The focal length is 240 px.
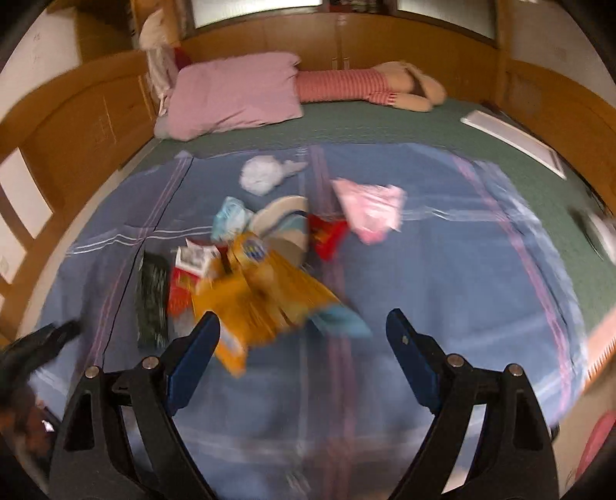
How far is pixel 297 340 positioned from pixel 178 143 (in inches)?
32.25

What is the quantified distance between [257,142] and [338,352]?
578 mm

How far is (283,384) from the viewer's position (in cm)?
20.9

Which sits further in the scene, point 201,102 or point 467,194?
point 201,102

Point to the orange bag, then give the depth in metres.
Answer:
[266, 304], 0.194 metres

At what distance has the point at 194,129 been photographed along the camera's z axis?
2.253 ft

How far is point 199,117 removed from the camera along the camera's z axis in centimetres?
67.1

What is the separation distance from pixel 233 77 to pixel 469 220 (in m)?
0.902

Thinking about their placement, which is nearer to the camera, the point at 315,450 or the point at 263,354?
the point at 315,450

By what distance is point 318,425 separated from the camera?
177 mm

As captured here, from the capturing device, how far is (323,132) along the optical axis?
2.015ft

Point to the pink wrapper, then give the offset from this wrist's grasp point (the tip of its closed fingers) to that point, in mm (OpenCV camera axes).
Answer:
(370, 212), offset (83, -85, 166)

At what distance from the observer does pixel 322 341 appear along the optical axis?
0.783 feet

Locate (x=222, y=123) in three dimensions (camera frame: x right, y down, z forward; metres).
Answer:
(-0.278, -0.426, 0.685)

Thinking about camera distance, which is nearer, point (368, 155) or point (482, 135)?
point (368, 155)

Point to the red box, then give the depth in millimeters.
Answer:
(181,285), 244 millimeters

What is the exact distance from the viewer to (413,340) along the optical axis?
8.6 cm

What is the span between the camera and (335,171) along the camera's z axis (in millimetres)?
454

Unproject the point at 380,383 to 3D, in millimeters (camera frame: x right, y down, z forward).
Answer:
(75, 132, 198)

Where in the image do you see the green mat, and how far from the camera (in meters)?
[385,127], 0.630 meters

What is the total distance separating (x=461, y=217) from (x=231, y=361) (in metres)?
0.398
